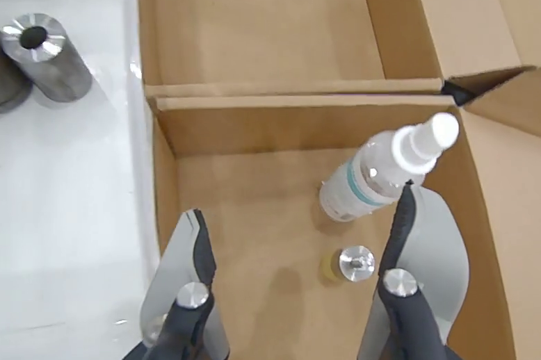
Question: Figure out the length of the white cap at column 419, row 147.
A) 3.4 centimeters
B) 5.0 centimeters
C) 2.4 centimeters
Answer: A) 3.4 centimeters

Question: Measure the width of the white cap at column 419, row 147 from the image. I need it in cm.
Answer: 2.0 centimeters.

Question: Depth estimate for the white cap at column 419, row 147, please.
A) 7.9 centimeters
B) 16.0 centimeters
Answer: B) 16.0 centimeters

